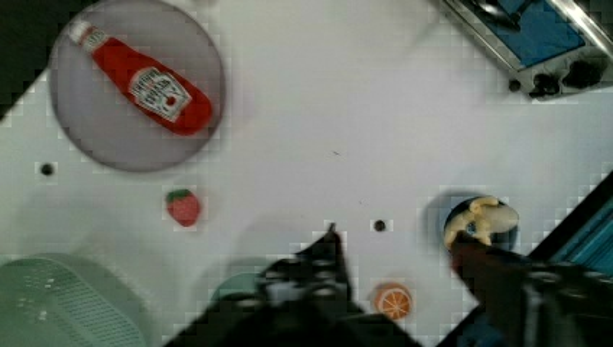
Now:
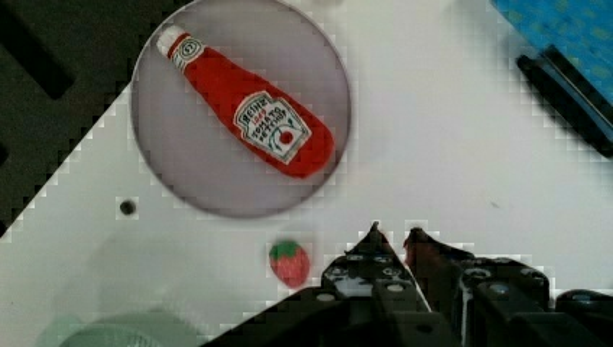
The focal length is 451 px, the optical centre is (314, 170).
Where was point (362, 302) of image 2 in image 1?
on the gripper
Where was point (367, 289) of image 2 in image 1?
on the gripper
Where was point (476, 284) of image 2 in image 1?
on the gripper
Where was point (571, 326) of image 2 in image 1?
on the gripper
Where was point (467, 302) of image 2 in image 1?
on the gripper
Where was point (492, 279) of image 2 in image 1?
on the gripper
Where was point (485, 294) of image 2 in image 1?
on the gripper
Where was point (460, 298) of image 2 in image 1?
on the gripper
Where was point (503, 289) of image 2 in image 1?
on the gripper
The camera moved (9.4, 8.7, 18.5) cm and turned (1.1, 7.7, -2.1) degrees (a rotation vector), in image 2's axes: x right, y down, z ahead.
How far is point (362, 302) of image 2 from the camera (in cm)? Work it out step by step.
In image 1: it moves with the camera, so can't triangulate
Depth by eye ≈ 11.1 cm
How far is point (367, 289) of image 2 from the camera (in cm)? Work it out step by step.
In image 1: it moves with the camera, so can't triangulate
Depth by eye ≈ 11.4 cm
